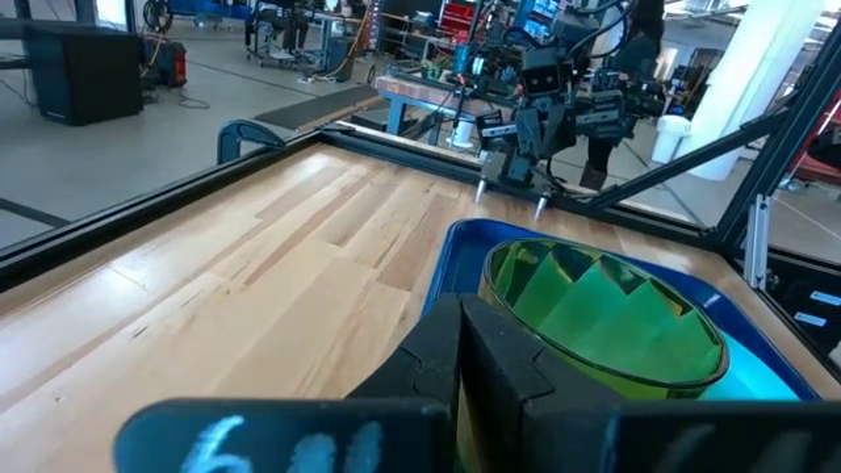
Prompt: lateral offset of the tray at (760, 379) from the gripper fingers?
(1) 0.277m right (2) 0.277m left
Response: (1)

Prompt: lateral offset of the green cup at (611, 317) from the gripper fingers?
(1) 0.074m left (2) 0.074m right
Response: (2)

Prompt: how far forward along the gripper's axis is the tray at (760, 379) relative to the finger tips
(1) 0.364m (2) 0.202m
Response: (2)

